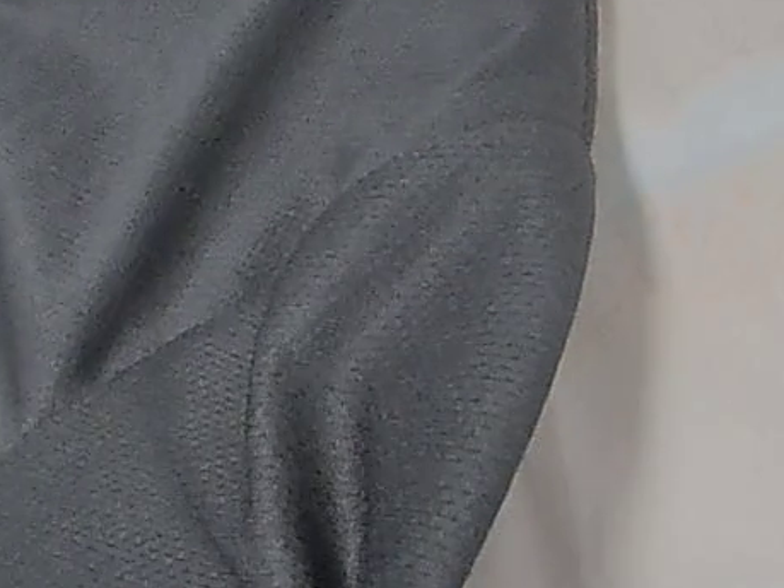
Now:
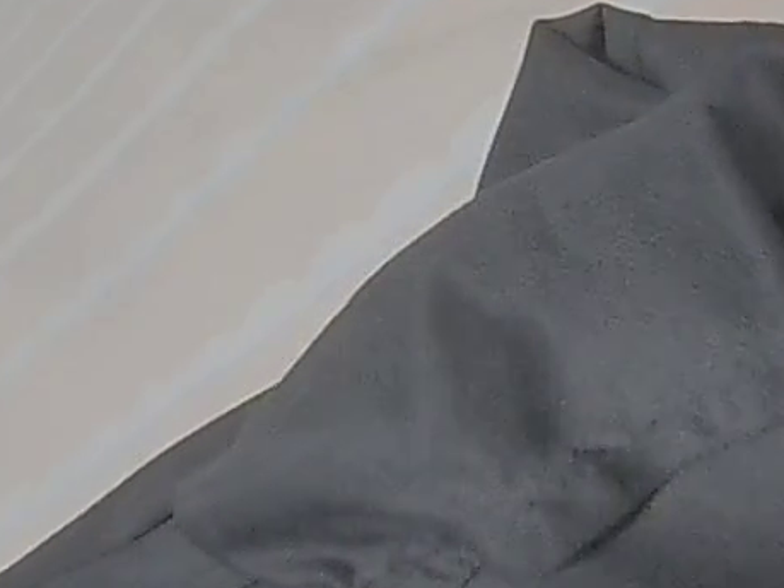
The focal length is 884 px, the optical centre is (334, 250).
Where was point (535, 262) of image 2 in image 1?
out of view
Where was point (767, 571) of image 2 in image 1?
out of view
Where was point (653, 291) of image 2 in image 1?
out of view
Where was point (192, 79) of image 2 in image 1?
out of view
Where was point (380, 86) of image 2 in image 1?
out of view
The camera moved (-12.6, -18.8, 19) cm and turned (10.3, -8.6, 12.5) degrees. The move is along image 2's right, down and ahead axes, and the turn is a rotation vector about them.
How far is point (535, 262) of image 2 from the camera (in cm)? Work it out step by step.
Same point in image 1: out of view, so can't triangulate
Depth by eye ≈ 16.6 cm
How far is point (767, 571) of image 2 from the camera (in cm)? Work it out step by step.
Same point in image 1: out of view, so can't triangulate
Depth by eye ≈ 14.2 cm
